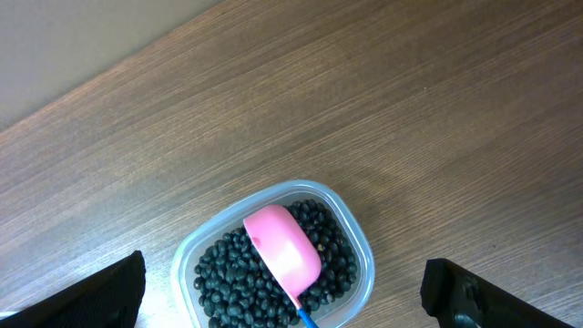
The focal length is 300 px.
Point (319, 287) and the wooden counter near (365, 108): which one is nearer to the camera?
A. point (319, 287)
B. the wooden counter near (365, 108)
A
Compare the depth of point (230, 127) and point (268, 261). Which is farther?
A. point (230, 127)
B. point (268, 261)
A
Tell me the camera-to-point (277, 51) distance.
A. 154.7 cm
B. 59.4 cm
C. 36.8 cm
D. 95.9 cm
C
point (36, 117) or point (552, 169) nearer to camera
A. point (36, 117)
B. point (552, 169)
B
